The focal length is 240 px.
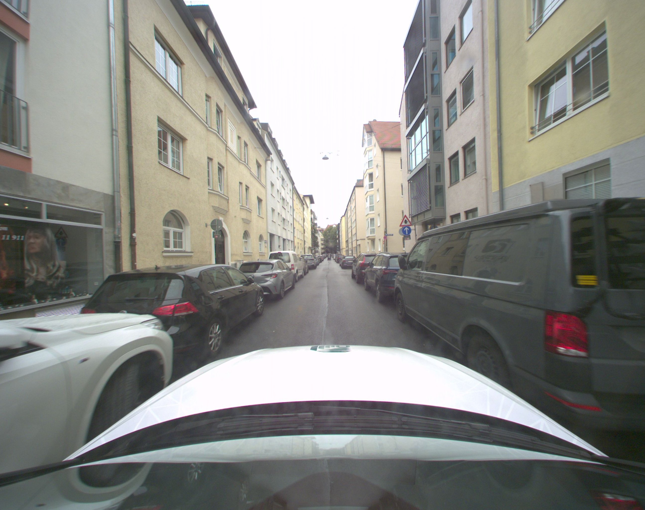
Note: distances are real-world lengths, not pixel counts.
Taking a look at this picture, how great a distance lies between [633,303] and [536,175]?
20.5 feet

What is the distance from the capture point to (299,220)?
164 ft

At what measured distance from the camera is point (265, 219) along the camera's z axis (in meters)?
23.2

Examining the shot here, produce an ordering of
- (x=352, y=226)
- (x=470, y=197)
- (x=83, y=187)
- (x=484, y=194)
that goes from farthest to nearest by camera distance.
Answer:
1. (x=352, y=226)
2. (x=470, y=197)
3. (x=484, y=194)
4. (x=83, y=187)

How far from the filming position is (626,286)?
5.96 feet

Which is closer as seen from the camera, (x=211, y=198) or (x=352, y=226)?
(x=211, y=198)

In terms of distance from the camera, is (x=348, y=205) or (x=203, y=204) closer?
(x=203, y=204)

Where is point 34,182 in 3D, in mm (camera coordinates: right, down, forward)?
(-5958, -1421, 4912)

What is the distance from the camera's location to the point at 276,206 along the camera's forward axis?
27.4m

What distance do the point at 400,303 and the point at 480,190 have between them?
20.6 ft

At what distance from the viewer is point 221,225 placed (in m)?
11.8

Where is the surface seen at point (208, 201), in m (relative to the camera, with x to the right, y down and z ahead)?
(-6.02, -2.63, 12.24)

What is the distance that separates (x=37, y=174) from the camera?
16.4 ft

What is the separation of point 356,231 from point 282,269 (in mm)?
39158

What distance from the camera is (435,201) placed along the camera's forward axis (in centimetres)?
1157

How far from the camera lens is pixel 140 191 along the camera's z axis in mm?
7744

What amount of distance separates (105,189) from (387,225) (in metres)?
22.2

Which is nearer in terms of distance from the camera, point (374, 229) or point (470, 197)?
point (470, 197)

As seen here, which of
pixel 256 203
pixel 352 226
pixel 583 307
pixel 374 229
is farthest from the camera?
pixel 352 226

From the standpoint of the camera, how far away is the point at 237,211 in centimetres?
1589

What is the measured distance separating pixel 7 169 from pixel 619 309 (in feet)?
28.3

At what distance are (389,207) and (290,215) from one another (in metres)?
17.4

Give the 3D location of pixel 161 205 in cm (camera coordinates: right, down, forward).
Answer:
(-594, -171, 864)
